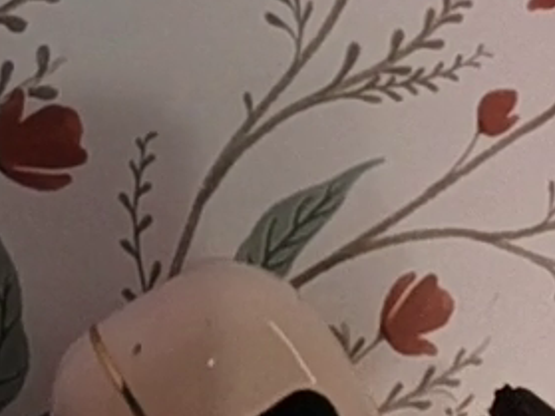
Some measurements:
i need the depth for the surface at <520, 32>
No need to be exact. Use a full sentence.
Relative to the camera, the surface at <520, 32> sits at a depth of 0.13 meters.
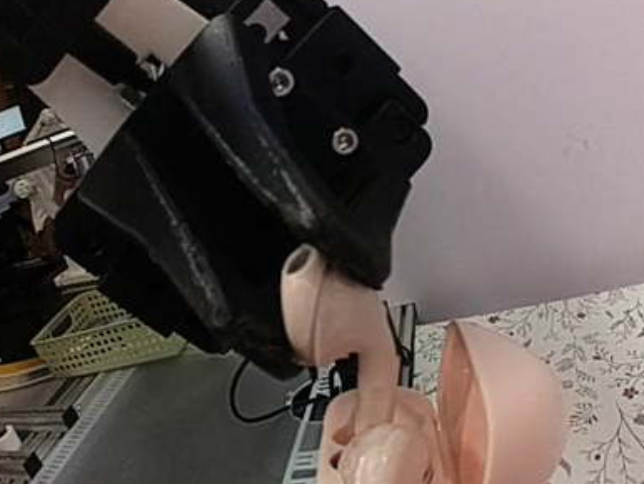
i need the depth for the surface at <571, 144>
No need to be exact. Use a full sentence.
Relative to the camera, the surface at <571, 144> sits at a depth of 0.73 meters.
